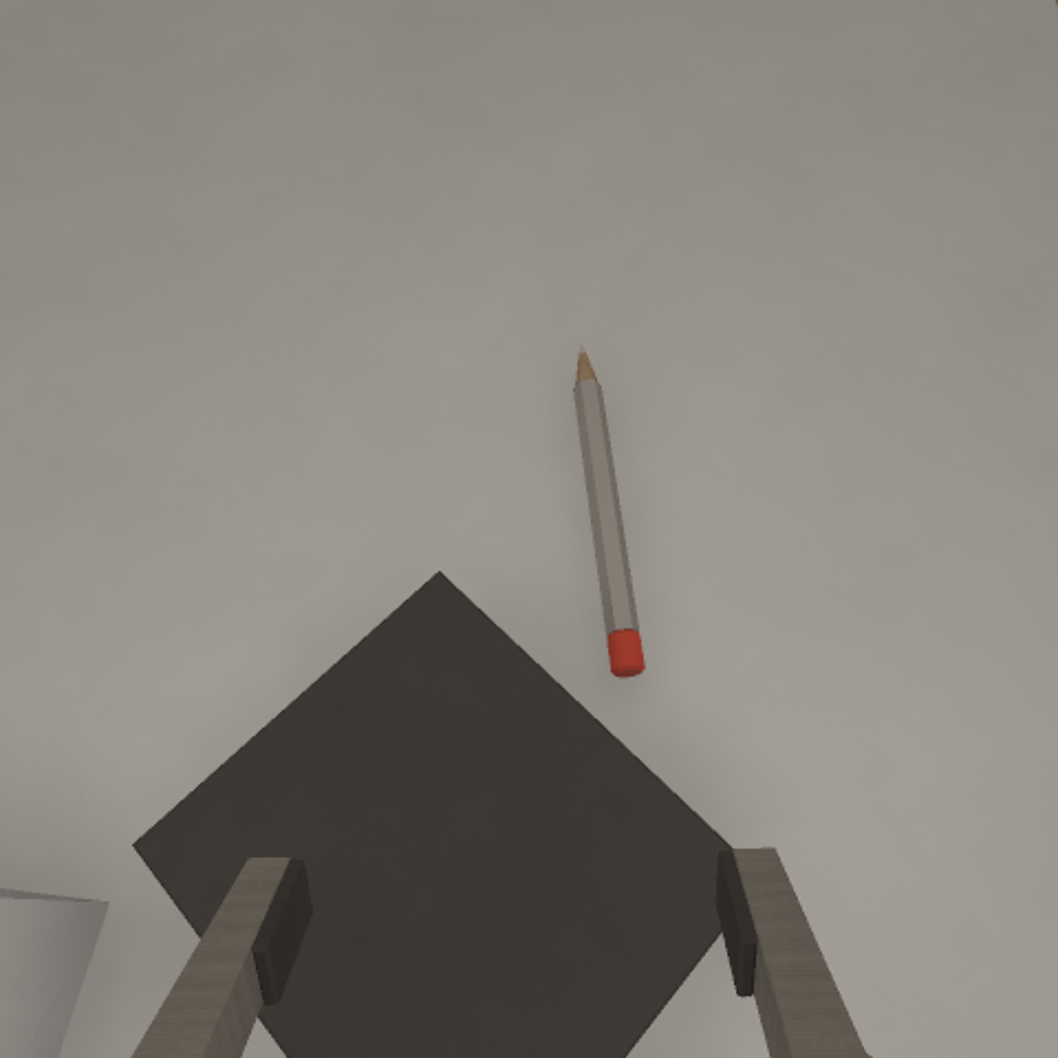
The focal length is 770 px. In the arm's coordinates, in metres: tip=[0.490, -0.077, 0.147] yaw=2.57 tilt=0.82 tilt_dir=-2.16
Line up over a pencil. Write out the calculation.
Pencil: pixel (607, 525)
Spot straight below the gripper: (526, 891)
Gap right in the image ≈ 0.024 m
Gap up in the image ≈ 0.102 m
Image right, in the arm's axes = (cos(yaw), sin(yaw)) = (cos(2.57), sin(2.57)) = (-0.841, 0.541)
Image up, in the arm's axes = (-sin(yaw), cos(yaw)) = (-0.541, -0.841)
Move = gap right × image right + gap up × image up = 0.024 × (-0.841, 0.541) + 0.102 × (-0.541, -0.841) = (-0.075, -0.073) m
Target = tip + move = (0.490, -0.077) + (-0.075, -0.073) = (0.415, -0.150) m
Length of the move = √((-0.075)² + (-0.073)²) = 0.105 m
Already lined up (within 0.02 m)? 0.105 ≥ 0.02, so no
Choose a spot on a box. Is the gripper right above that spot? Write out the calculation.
Box: pixel (455, 854)
Spot straight below the gripper: (526, 891)
Gap right in the image ≈ -0.016 m
Gap up in the image ≈ 0.008 m
Image right, in the arm's axes = (cos(yaw), sin(yaw)) = (cos(2.57), sin(2.57)) = (-0.841, 0.541)
Image up, in the arm's axes = (-sin(yaw), cos(yaw)) = (-0.541, -0.841)
Move = gap right × image right + gap up × image up = -0.016 × (-0.841, 0.541) + 0.008 × (-0.541, -0.841) = (0.009, -0.015) m
Target = tip + move = (0.490, -0.077) + (0.009, -0.015) = (0.499, -0.092) m
Length of the move = √(0.009² + (-0.015)²) = 0.017 m
Lined up (within 0.02 m)? 0.017 < 0.02, so yes
